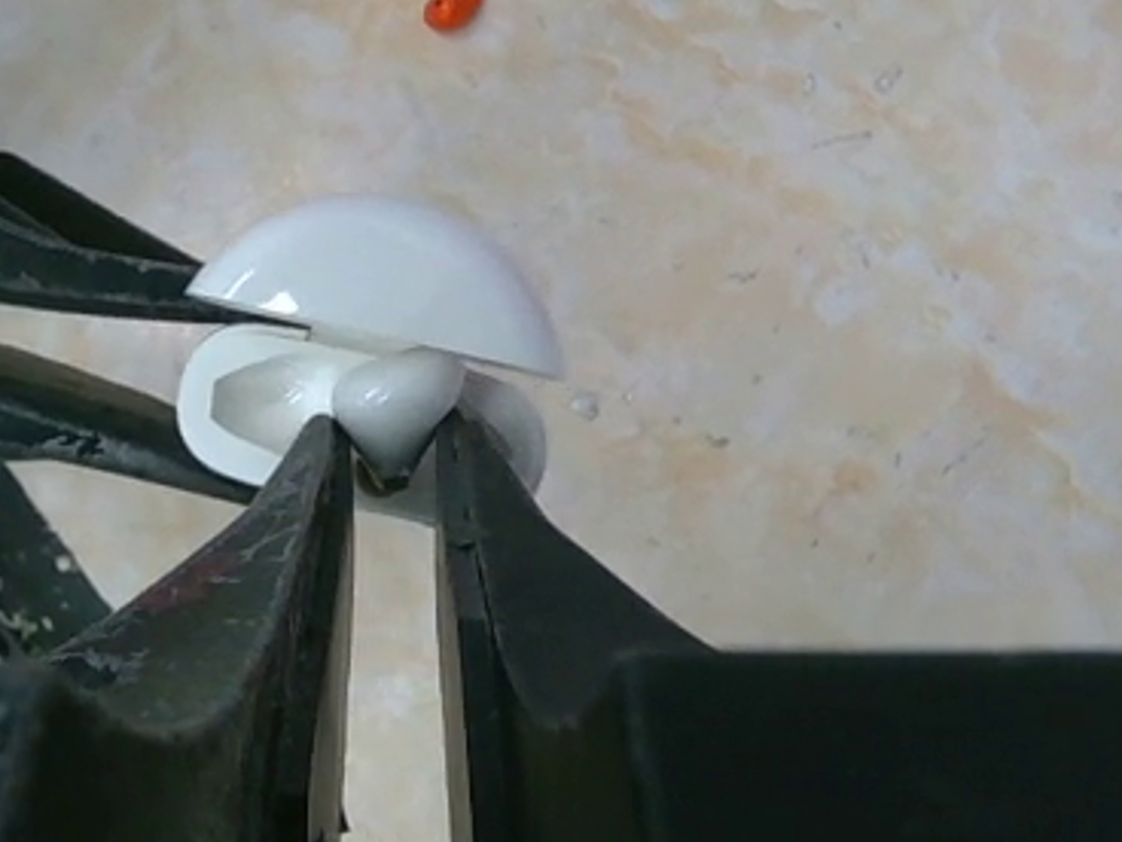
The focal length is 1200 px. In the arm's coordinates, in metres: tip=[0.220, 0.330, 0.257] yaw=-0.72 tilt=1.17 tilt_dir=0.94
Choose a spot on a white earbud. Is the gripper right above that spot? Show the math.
White earbud: pixel (388, 404)
Where the gripper would land: (406, 437)
Gap right in the picture ≈ 0.000 m
Gap up in the picture ≈ 0.001 m
Picture right, in the arm's axes = (cos(yaw), sin(yaw)) = (cos(-0.72), sin(-0.72)) = (0.752, -0.659)
Picture up, in the arm's axes = (-sin(yaw), cos(yaw)) = (0.659, 0.752)
Move = gap right × picture right + gap up × picture up = 0.000 × (0.752, -0.659) + 0.001 × (0.659, 0.752) = (0.001, 0.001) m
New position = tip + move = (0.220, 0.330) + (0.001, 0.001) = (0.221, 0.331) m
Distance to move = √(0.001² + 0.001²) = 0.001 m
Lined up (within 0.02 m)? 0.001 < 0.02, so yes
